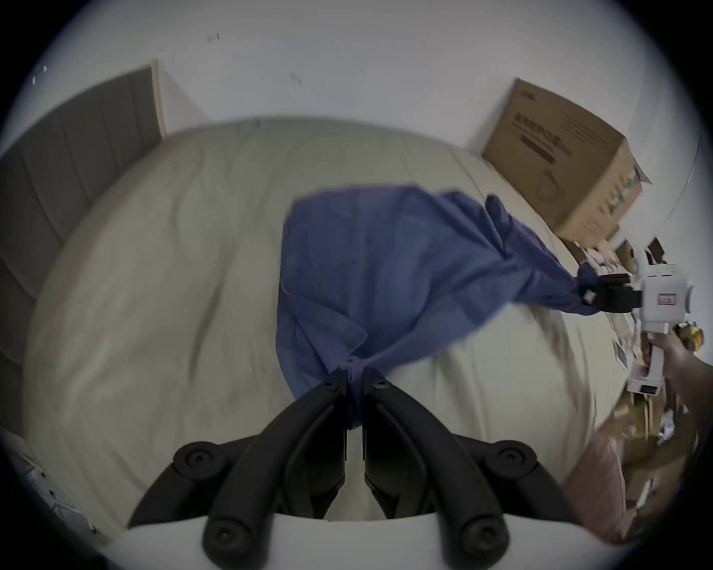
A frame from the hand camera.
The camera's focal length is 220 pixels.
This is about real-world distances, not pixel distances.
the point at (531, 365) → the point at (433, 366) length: 7 inches
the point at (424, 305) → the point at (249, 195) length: 12 inches
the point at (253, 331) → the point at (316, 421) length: 6 inches
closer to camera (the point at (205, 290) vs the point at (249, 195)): The point at (205, 290)
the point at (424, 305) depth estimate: 9 inches
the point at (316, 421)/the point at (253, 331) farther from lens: The point at (253, 331)
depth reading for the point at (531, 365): 9 inches
